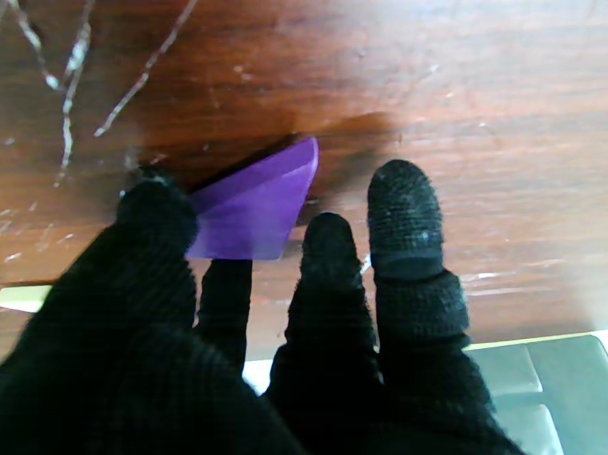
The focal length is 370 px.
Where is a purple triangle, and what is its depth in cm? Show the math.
Location: (249, 205)
Endpoints: (192, 194), (304, 200)
Size in the image = √((304 − 192)² + (200 − 194)²) = 112 px
True size ≈ 3.4 cm
Distance from the camera = focal length × true size ÷ size in the image = 370 × 3.4 ÷ 112 = 11.2 cm
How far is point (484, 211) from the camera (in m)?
0.154
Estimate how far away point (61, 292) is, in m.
0.075
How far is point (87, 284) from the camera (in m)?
0.075
